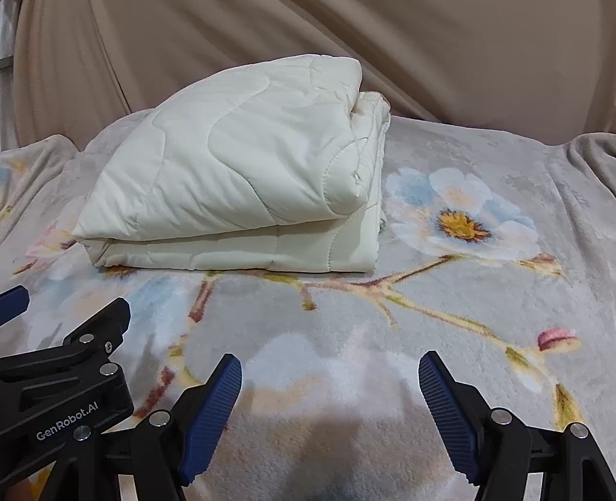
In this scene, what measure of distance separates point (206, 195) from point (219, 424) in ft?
0.437

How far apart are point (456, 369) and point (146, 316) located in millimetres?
205

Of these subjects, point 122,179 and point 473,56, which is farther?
point 473,56

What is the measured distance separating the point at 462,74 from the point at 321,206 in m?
0.455

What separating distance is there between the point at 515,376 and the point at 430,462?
0.252 ft

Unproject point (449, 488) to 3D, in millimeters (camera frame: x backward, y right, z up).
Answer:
(-88, 62, -104)

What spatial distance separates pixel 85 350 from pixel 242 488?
8.9 cm

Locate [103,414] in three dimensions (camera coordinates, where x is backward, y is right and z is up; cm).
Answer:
(-7.1, -7.1, -5.2)

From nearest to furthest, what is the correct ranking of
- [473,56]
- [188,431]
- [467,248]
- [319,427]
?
[188,431]
[319,427]
[467,248]
[473,56]

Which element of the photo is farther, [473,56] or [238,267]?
[473,56]

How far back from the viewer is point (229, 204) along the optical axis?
173mm

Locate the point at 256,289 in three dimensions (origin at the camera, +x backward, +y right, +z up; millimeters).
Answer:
(-203, -36, -27)

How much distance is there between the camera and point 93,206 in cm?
19.9

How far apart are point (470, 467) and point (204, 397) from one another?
0.083m

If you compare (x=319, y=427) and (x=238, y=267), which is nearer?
(x=319, y=427)

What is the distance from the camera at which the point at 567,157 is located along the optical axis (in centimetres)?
37.4

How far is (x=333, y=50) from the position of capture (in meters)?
0.414

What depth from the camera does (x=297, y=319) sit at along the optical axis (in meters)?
0.179

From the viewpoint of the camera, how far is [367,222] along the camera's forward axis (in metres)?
0.204

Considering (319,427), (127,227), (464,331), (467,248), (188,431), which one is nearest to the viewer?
(188,431)

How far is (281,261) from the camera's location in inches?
7.97

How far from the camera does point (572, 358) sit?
131 millimetres

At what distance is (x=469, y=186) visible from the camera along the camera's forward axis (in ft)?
0.991
